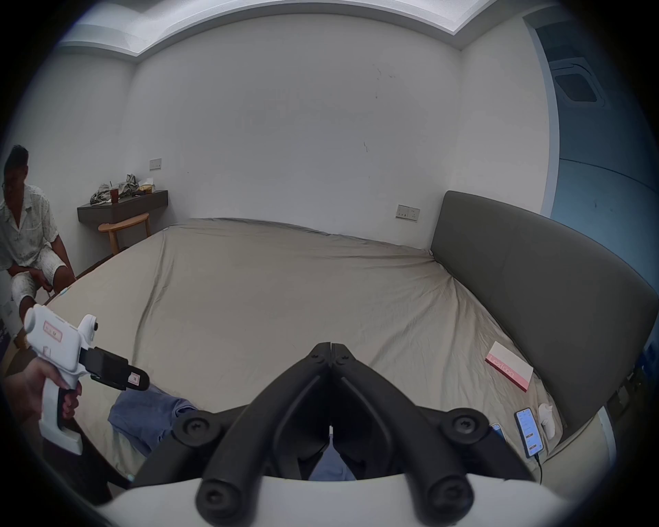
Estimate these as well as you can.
Query: is the camera less than 1 meter away from pixel (226, 330)
True or false?
Result: true
Query: how much behind pixel (200, 235) is pixel (372, 202)
Tell me briefly.
Result: 0.3 meters.
Query: Straight-line distance, pixel (289, 213) to pixel (320, 164)? Tell me briefly.
Result: Approximately 0.4 meters.
Query: Give me the depth of pixel (289, 213). Tell me briefly.
Result: Approximately 1.4 meters.
Query: Which is closer to where the photo was taken from, pixel (387, 212) or pixel (273, 256)? Answer in a sentence.
Result: That would be pixel (273, 256).
Query: Taking depth into account, what's the distance between pixel (226, 330) and pixel (387, 212)? Answer in a sentence.
Result: My estimate is 1.3 meters.
